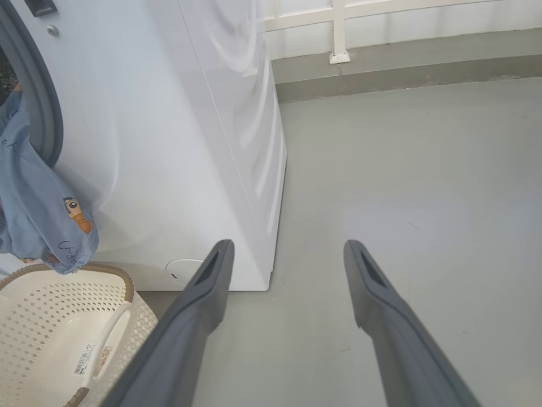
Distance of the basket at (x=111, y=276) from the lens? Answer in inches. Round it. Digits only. 17
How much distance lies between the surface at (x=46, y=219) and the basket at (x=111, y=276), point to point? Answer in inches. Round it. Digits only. 5
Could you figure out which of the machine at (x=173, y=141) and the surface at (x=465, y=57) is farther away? surface at (x=465, y=57)
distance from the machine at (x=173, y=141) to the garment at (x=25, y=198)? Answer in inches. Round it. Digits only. 8
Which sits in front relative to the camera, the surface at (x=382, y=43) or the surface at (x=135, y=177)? surface at (x=135, y=177)
